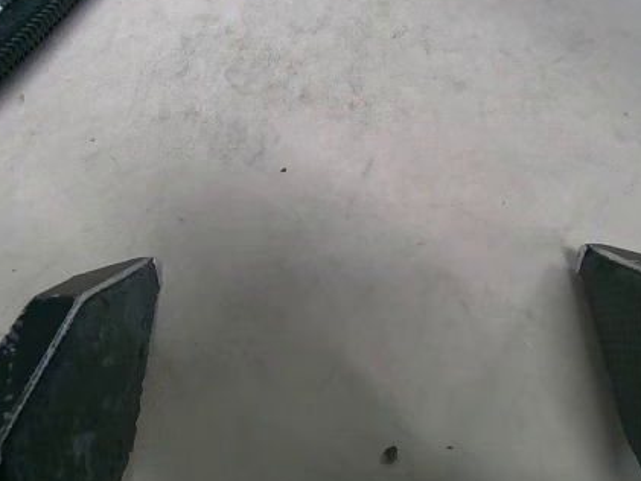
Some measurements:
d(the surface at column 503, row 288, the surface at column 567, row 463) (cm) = 3.0
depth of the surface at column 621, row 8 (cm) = 12.9
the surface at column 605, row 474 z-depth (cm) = 8.9
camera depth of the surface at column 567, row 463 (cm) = 9.0
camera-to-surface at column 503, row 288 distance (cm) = 10.4
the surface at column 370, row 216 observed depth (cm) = 11.2
